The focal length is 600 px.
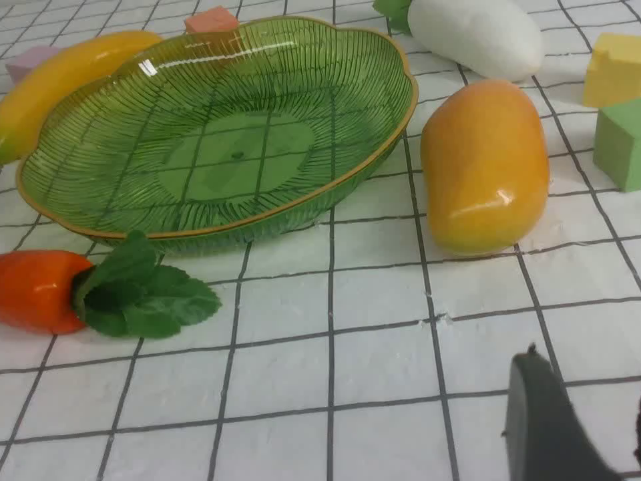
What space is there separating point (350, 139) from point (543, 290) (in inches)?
6.97

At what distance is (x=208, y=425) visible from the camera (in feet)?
0.86

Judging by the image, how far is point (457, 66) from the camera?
0.45 m

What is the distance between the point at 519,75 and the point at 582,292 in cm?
19.0

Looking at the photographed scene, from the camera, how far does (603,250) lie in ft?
0.95

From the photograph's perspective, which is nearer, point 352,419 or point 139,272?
point 352,419

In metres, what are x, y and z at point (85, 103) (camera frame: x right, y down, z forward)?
(-0.167, -0.097, 0.449)

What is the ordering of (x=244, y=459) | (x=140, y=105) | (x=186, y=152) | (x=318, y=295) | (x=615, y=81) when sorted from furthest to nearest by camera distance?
(x=140, y=105)
(x=186, y=152)
(x=615, y=81)
(x=318, y=295)
(x=244, y=459)

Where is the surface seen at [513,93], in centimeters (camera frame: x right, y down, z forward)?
(10.4, -7.9, 32.1)

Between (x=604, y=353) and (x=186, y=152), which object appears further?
(x=186, y=152)

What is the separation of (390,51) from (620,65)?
0.14 m

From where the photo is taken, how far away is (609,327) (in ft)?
0.84

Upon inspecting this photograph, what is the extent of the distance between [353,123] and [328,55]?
71 mm

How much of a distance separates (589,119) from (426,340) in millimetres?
197

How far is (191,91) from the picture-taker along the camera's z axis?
47.9 cm

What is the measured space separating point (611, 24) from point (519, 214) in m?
0.27

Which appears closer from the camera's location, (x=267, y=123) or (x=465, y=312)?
(x=465, y=312)

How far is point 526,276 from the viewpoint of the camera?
287mm

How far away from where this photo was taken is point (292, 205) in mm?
300

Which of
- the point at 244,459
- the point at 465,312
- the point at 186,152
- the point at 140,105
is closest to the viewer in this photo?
the point at 244,459

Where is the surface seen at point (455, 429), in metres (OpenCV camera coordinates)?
(0.054, 0.075, 0.237)

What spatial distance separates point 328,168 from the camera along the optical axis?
1.268ft

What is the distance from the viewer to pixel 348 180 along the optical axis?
0.31 meters
